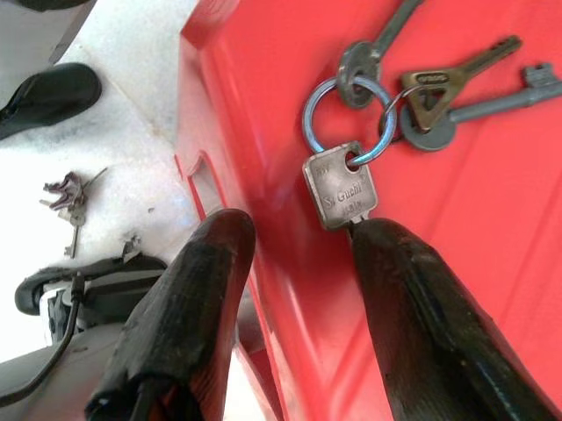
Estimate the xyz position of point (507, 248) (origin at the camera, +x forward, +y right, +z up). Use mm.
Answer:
(131, 86, -16)

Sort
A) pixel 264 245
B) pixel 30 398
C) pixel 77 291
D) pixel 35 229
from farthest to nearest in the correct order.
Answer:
pixel 35 229 > pixel 77 291 > pixel 30 398 > pixel 264 245

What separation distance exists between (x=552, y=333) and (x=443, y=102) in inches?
3.90

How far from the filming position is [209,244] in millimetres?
74

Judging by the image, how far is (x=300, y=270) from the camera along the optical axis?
109 millimetres

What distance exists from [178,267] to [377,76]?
0.086 meters

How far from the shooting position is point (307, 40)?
0.364 ft

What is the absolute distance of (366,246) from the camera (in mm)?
86

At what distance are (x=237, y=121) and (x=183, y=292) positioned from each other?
0.206 feet

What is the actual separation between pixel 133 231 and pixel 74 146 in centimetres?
15.1

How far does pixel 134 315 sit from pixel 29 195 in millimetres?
551

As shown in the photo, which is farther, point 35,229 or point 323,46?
point 35,229

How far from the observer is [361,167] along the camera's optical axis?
0.370ft

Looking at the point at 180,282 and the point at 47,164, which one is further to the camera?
the point at 47,164

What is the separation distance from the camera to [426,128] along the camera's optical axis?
4.44 inches

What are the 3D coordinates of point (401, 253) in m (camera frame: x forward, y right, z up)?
(0.073, 0.025, -0.010)

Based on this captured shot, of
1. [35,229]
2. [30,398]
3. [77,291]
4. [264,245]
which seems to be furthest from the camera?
[35,229]

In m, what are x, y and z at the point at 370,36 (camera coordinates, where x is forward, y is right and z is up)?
(0.113, 0.029, 0.054)

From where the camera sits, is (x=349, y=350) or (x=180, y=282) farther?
(x=349, y=350)

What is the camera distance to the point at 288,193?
11.0 cm

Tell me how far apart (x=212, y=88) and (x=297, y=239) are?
0.055 m

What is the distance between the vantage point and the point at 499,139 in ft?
0.426

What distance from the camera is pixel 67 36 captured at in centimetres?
32.9
